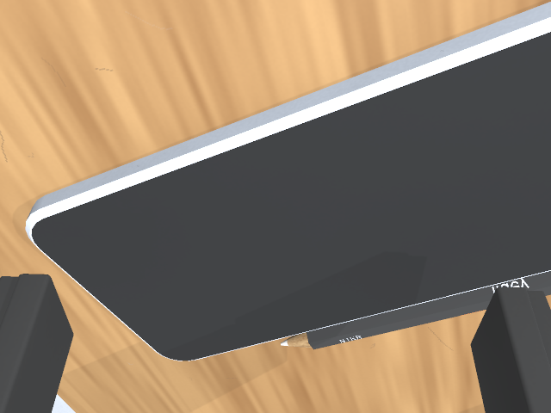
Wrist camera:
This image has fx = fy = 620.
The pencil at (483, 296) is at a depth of 0.173 m.
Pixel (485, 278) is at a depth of 0.164 m.
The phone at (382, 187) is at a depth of 0.142 m.
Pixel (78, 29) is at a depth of 0.127 m.
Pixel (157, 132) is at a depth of 0.145 m.
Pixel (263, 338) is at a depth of 0.188 m.
